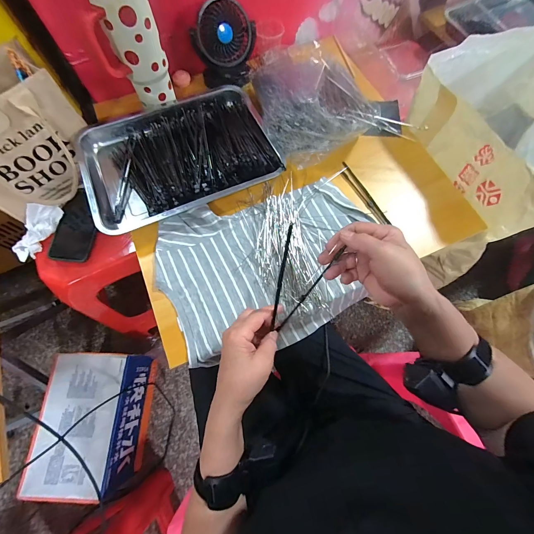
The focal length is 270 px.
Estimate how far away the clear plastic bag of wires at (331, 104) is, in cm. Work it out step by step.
Edge pixels: (269, 141), (392, 102)
True size: about 24.8 cm
Size in the image = sqrt((392 - 269)^2 + (141 - 102)^2) = 129 px
Depth = focal length * true size / size in the image = 270 * 24.8 / 129 = 51.9 cm
